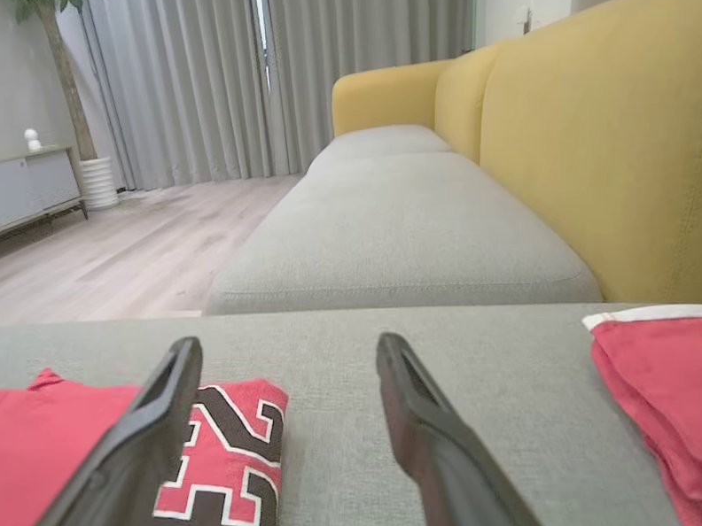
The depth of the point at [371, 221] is 757 millimeters.
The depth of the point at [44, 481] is 184 millimeters.
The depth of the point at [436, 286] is 588 millimeters.
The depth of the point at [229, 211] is 2627 millimeters.
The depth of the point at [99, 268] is 1814 millimeters.
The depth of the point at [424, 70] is 2634 millimeters.
